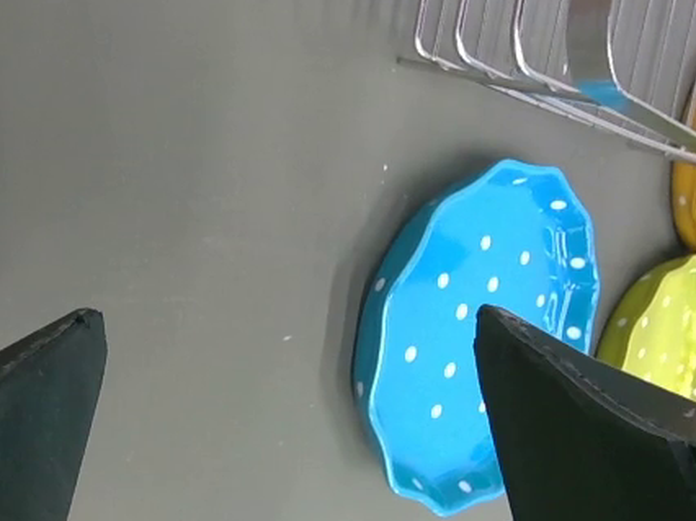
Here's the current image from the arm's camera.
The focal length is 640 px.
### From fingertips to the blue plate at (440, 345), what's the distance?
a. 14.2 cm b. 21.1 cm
b.

